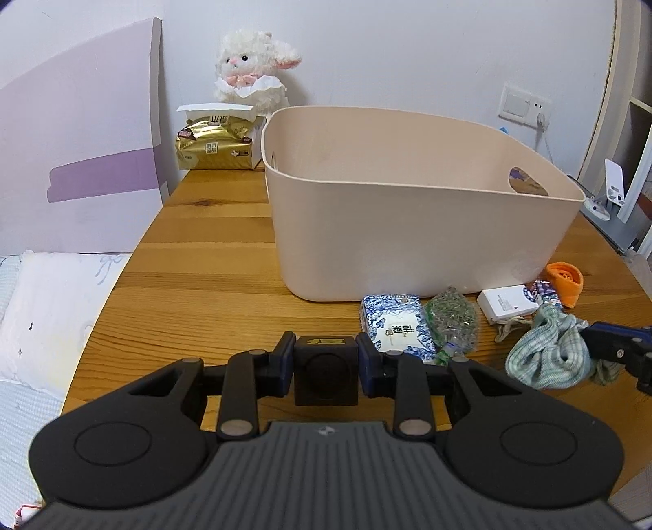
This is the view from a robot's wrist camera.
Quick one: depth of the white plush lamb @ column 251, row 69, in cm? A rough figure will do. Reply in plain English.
Maybe 44 cm.

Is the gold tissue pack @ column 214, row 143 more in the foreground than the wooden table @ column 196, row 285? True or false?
False.

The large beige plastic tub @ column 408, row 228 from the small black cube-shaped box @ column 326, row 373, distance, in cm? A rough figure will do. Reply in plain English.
My estimate is 11 cm.

